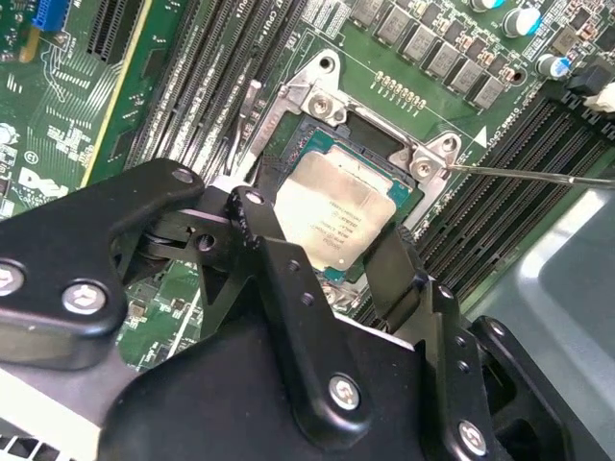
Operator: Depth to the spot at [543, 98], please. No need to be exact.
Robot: roughly 139 mm
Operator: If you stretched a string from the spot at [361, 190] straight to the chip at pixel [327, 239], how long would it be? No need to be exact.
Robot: roughly 24 mm
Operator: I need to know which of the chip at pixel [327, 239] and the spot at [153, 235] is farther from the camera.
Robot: the chip at pixel [327, 239]
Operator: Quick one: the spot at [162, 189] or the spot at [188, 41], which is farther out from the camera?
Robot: the spot at [188, 41]
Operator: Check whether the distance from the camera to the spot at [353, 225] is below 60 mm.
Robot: no
